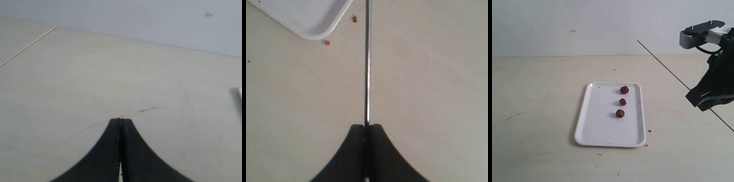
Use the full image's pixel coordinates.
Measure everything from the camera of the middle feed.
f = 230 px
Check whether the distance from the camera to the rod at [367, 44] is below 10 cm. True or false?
false
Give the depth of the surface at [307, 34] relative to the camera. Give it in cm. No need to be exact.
about 29 cm
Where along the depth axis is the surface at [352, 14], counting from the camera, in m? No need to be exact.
about 0.30 m
